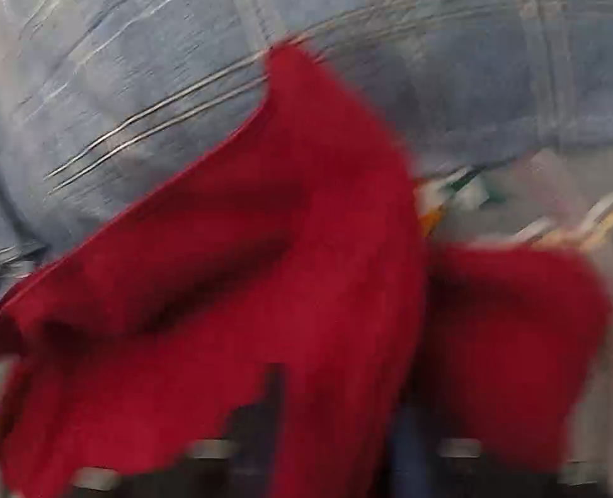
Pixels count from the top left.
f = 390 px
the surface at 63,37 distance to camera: 10 inches
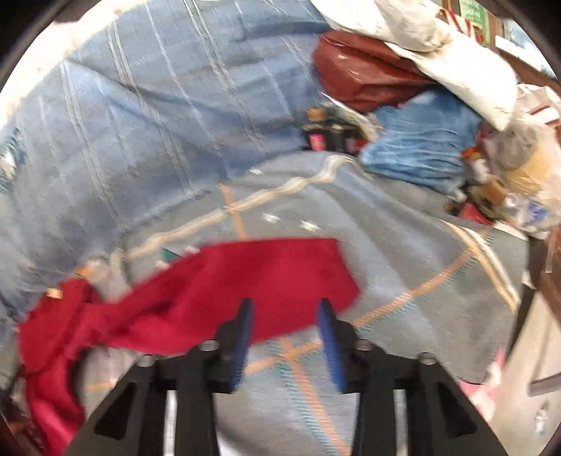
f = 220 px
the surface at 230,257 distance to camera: 9 inches
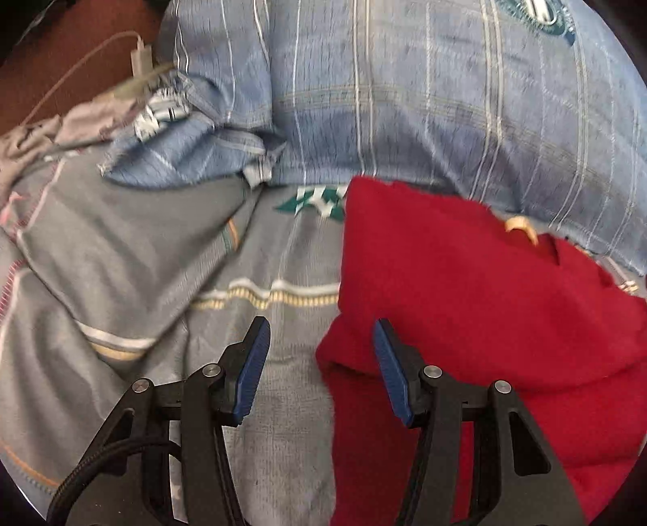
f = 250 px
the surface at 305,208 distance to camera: 9 inches
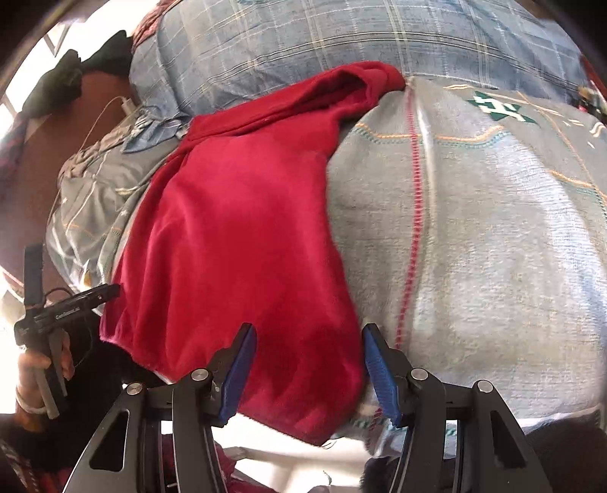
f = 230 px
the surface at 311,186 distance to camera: 6 inches
